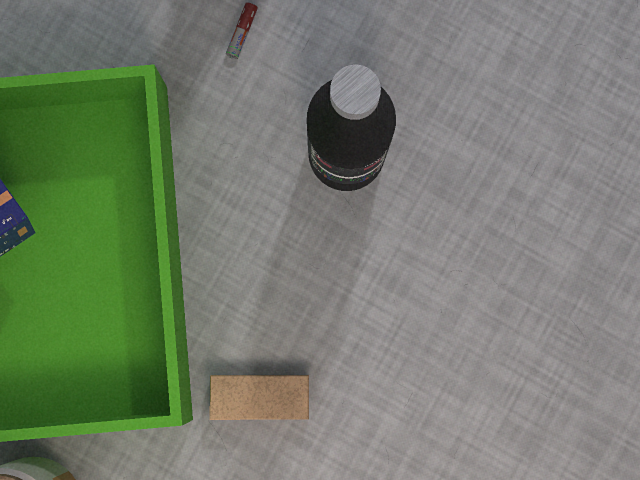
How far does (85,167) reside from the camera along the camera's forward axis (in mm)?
954

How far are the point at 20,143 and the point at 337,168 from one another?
269 mm

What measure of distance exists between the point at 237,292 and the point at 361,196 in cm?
12.2

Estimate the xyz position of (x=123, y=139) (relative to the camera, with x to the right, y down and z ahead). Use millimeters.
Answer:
(-153, -78, 956)

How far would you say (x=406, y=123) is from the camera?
3.152ft

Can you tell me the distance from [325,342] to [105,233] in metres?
0.190

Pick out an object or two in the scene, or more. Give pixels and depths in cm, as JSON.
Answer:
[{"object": "bottle", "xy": [350, 129], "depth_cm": 77.3}, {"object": "battery", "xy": [241, 30], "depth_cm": 95.7}]

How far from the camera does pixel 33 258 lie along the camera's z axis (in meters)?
0.947

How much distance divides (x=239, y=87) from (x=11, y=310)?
247 millimetres

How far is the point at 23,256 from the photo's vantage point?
948 mm

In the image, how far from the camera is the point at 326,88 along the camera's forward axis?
0.807 metres

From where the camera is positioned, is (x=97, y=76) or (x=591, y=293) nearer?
(x=97, y=76)

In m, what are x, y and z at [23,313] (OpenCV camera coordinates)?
(-0.228, 0.056, 0.943)

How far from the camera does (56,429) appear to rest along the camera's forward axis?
2.835ft

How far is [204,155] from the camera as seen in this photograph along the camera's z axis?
0.958 meters

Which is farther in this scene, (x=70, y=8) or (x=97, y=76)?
(x=70, y=8)

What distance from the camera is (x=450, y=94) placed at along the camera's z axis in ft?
3.159
